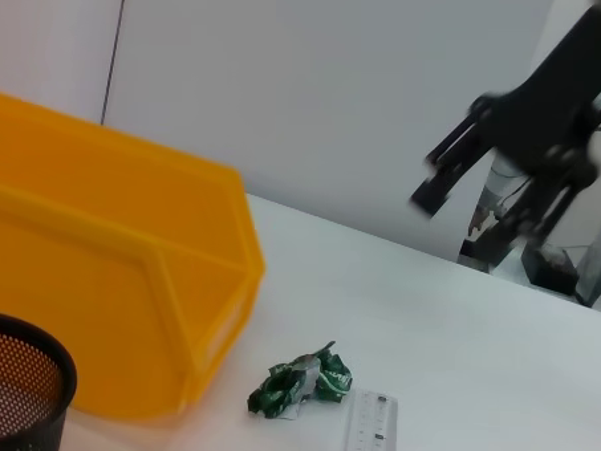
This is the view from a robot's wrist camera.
When pixel [376, 147] and pixel [394, 360] are compared by camera distance, the farther is pixel [376, 147].
Looking through the camera, pixel [573, 308] is about 30 inches away.
Measured from the camera, the farther of pixel [63, 350] and pixel [523, 35] is pixel [523, 35].
Pixel [181, 70] appears at a camera distance of 33 inches.
